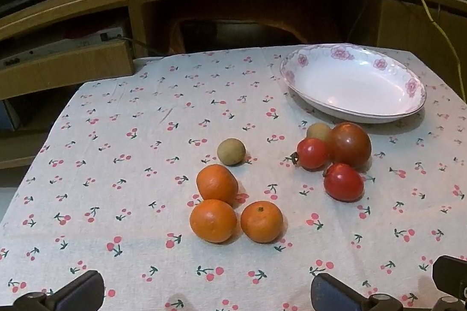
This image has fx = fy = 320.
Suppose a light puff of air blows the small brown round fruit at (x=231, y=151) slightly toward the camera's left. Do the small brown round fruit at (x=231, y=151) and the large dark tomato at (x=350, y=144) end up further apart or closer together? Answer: further apart
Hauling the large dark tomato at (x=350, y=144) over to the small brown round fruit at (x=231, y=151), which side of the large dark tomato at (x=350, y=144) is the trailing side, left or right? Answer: right
